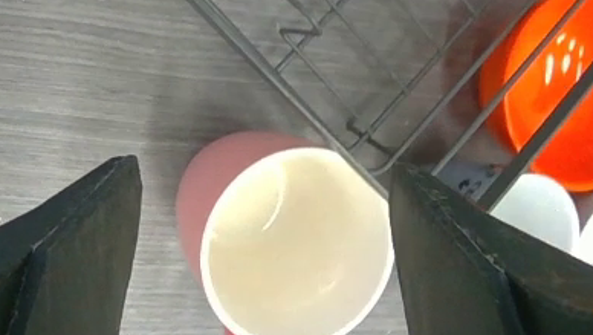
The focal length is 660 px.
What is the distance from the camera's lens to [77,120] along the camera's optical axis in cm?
32.2

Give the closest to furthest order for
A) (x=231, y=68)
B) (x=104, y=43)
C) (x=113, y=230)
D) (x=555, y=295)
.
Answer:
(x=555, y=295), (x=113, y=230), (x=104, y=43), (x=231, y=68)

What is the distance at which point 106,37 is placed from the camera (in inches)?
12.58

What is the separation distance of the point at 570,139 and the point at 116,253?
1.065 feet

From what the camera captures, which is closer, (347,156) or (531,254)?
(531,254)

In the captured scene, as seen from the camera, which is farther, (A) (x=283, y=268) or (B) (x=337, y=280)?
(A) (x=283, y=268)

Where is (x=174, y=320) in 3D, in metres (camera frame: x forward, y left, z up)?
(0.360, 0.065, -0.080)

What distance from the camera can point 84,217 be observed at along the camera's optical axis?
0.353 ft

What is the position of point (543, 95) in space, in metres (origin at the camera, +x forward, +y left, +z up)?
(0.386, -0.143, 0.042)

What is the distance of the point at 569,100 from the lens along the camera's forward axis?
0.28m

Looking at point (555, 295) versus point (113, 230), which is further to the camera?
point (113, 230)

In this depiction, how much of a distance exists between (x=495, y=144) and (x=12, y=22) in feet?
0.93

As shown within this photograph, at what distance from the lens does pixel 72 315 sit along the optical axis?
10.2 cm

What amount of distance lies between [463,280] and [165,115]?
263 millimetres

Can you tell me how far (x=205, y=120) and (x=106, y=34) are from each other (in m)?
0.07

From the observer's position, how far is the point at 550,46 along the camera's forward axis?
0.38 meters

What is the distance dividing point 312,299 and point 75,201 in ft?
0.65

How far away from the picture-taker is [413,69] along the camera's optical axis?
1.258ft

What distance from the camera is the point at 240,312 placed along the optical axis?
0.889 ft

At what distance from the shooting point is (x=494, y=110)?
36.6 centimetres

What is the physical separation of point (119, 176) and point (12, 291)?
0.176ft

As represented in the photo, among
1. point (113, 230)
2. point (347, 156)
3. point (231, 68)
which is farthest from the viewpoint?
point (231, 68)

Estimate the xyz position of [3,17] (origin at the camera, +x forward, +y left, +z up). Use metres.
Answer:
(0.301, 0.139, 0.071)
